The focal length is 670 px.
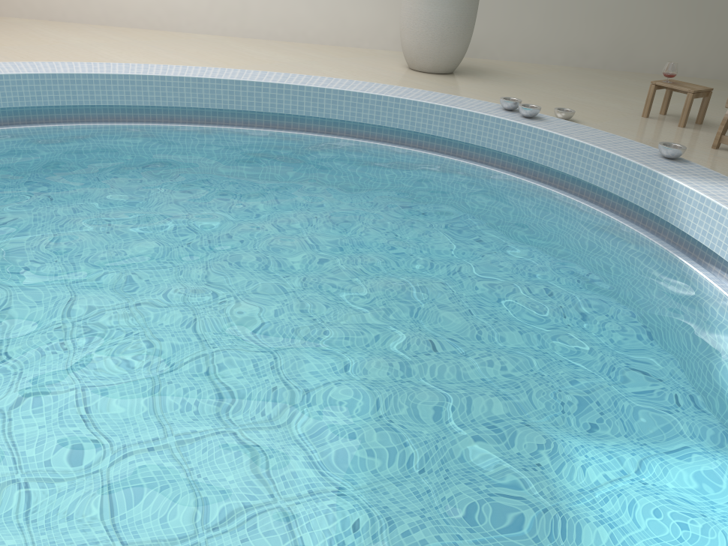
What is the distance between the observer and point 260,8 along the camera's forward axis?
254 inches

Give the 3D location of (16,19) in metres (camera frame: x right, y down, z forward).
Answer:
(-3.33, -2.44, 6.40)

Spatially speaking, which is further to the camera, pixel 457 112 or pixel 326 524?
pixel 457 112

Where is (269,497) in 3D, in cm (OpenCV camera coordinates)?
(-23, 55, 164)

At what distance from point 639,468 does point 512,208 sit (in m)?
1.98

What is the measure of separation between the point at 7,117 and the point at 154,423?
319 centimetres

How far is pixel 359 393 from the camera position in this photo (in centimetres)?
204

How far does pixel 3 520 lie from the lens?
152 centimetres

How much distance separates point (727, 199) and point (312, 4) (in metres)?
4.65

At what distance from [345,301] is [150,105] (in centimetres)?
259

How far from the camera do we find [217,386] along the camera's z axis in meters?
2.02

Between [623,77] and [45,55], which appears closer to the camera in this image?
[45,55]

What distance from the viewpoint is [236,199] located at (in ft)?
11.2

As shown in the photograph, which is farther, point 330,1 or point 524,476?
point 330,1

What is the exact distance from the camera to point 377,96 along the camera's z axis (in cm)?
437

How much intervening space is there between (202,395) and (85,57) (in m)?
3.99

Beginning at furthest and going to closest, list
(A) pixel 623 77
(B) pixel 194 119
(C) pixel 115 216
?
(A) pixel 623 77 → (B) pixel 194 119 → (C) pixel 115 216

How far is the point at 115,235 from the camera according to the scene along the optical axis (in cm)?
290

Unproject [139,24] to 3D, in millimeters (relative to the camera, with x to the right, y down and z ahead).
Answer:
(-2188, -2430, 6501)

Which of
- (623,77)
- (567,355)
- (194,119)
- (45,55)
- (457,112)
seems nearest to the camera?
(567,355)

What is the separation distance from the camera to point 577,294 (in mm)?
2763

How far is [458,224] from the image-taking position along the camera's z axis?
11.0 ft

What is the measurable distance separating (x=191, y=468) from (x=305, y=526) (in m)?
0.34
